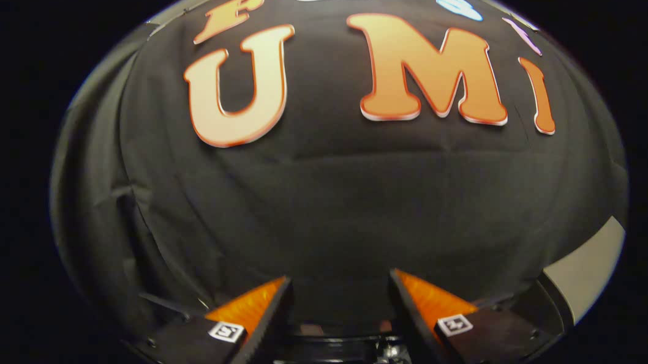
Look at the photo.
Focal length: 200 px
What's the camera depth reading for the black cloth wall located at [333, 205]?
46.0 cm
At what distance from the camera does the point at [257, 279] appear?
59.8 cm
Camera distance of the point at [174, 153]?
48.7 cm
